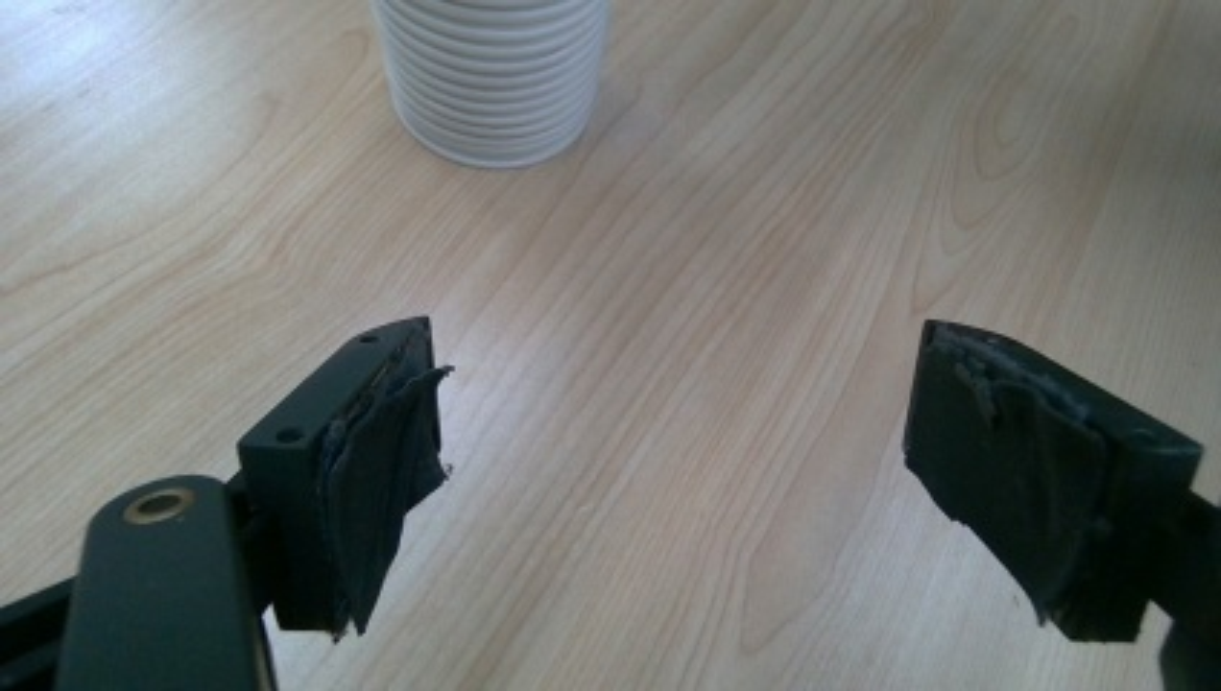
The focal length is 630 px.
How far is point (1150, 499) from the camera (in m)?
0.065
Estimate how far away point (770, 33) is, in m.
0.260
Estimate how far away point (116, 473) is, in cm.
16.0
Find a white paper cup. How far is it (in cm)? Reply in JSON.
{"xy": [493, 61], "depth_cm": 17.2}
